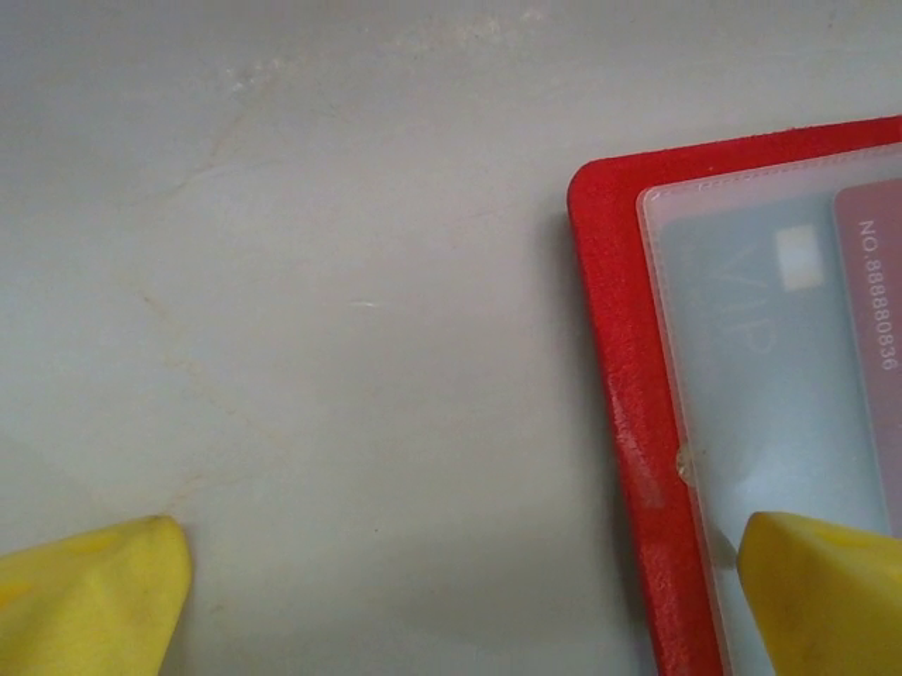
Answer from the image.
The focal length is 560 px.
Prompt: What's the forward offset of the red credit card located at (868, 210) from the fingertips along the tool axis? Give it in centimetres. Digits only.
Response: 3.0

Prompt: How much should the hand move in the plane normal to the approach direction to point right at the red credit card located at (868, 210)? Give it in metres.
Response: right: 0.074 / up: 0.050

